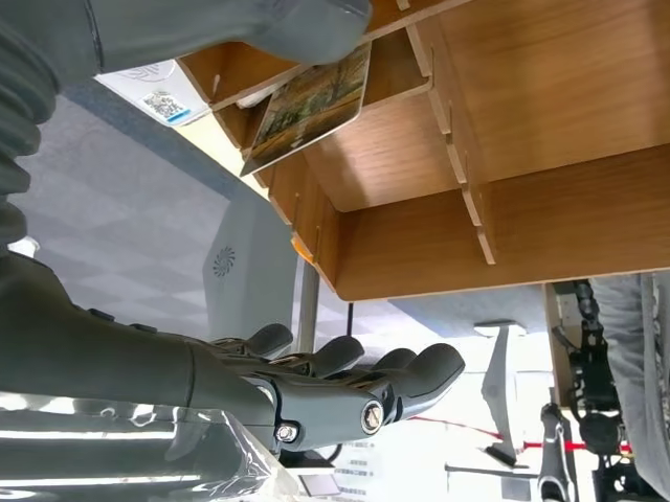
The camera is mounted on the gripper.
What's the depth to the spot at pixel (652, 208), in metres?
About 0.21 m.

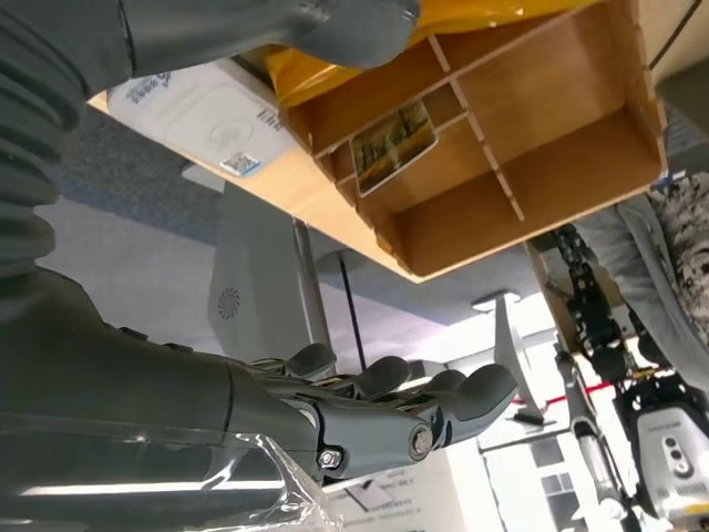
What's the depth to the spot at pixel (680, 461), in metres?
About 1.55 m.

